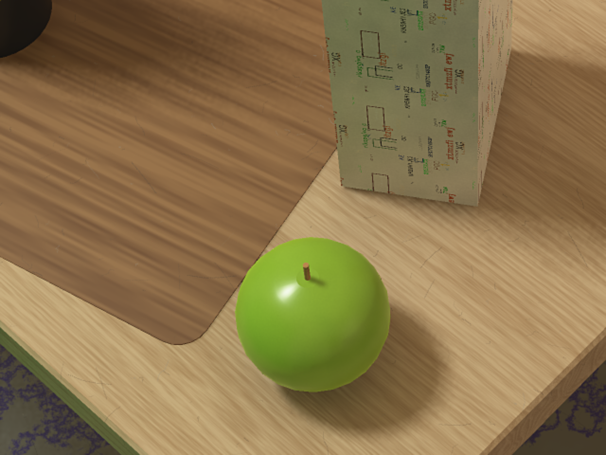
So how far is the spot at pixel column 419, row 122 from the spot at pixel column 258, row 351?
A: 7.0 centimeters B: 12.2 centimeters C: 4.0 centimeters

B

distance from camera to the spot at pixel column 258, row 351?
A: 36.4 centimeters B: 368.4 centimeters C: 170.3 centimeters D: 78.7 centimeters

D

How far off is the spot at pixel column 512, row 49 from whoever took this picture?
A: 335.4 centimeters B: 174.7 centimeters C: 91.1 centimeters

C

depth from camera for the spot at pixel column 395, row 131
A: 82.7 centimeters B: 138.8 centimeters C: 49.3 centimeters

A

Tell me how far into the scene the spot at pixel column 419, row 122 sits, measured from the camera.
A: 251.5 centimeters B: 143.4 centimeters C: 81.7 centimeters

C

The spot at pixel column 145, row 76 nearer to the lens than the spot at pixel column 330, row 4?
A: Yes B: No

B

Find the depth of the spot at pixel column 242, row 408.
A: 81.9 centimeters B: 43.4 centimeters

A

